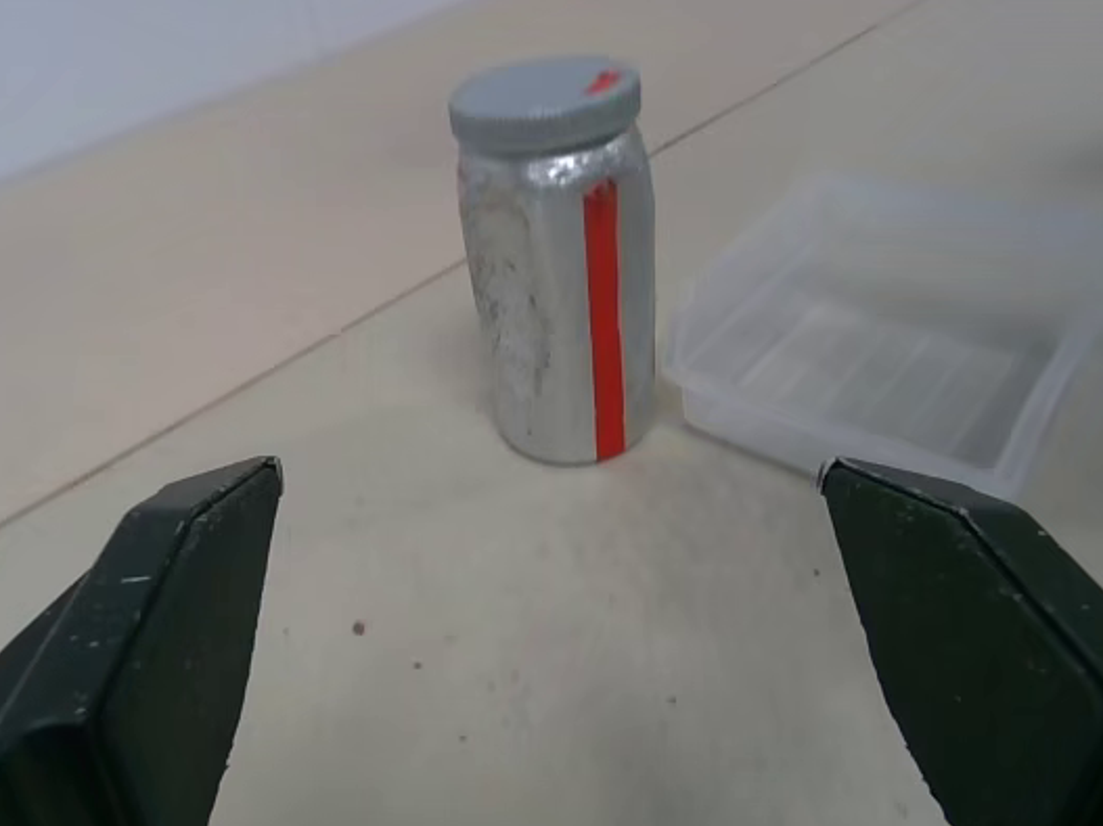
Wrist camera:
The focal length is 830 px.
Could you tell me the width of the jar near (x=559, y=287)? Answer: 5.0 cm.
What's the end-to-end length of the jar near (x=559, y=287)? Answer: 11.2 cm.
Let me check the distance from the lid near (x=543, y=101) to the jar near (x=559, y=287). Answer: 4.5 cm.
